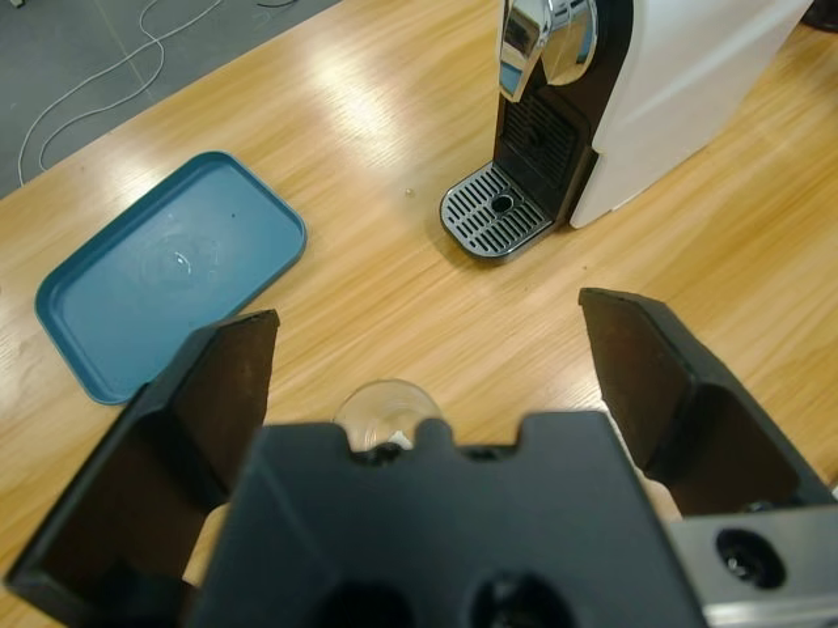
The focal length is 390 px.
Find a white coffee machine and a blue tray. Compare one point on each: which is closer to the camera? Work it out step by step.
White coffee machine: at (618, 88), depth: about 20.8 cm
Blue tray: at (178, 262), depth: about 37.4 cm
Depths: 20.8 < 37.4
Answer: white coffee machine
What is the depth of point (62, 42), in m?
1.686
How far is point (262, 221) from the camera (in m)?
0.381
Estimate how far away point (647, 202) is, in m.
0.360
